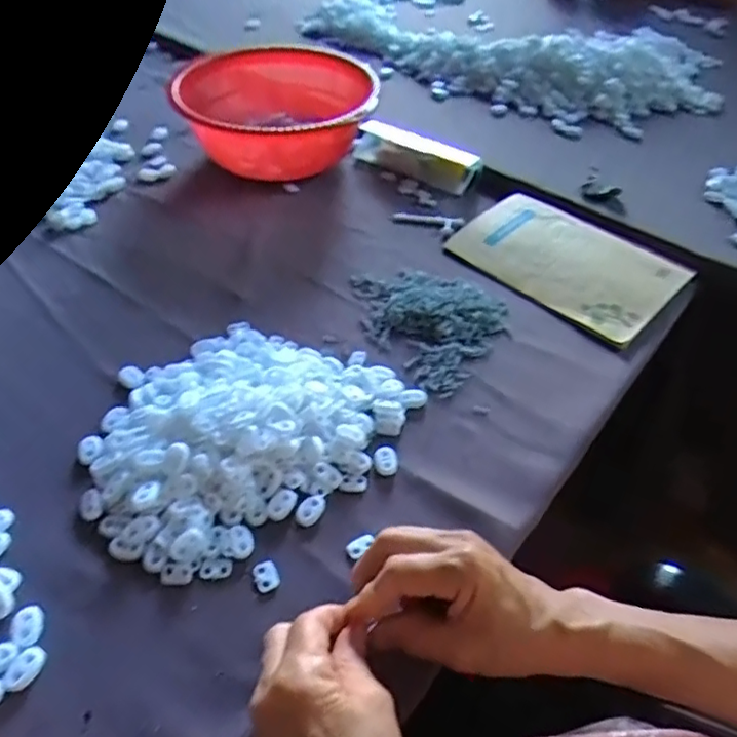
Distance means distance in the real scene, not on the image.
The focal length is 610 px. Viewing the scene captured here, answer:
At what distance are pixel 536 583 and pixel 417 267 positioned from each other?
0.349 m

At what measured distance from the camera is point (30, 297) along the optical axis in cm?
56.4

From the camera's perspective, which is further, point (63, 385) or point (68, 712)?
point (63, 385)

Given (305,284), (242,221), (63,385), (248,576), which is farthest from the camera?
(242,221)

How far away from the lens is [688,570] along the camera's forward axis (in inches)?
34.14

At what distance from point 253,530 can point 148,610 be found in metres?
0.078

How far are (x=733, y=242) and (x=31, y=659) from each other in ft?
2.331

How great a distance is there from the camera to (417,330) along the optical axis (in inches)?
21.48

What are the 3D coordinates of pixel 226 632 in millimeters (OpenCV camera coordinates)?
(-84, 156, 361)

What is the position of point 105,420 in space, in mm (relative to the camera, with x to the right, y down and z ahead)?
(-201, 40, 465)

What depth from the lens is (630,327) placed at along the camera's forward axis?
56.0cm

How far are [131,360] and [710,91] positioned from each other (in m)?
0.889

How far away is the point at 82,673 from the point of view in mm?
343

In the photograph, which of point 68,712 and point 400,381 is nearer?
point 68,712

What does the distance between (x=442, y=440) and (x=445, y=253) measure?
241 mm

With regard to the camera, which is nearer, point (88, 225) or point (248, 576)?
point (248, 576)

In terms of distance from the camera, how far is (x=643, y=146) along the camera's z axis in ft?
2.540

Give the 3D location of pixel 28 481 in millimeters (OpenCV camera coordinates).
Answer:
(-240, 80, 430)

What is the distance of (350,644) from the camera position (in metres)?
0.331

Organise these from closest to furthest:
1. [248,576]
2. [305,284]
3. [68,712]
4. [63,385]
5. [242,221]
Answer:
[68,712] → [248,576] → [63,385] → [305,284] → [242,221]

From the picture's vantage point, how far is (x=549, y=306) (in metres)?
0.588

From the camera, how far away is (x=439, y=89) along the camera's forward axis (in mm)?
919

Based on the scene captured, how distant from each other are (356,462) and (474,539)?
11.7cm
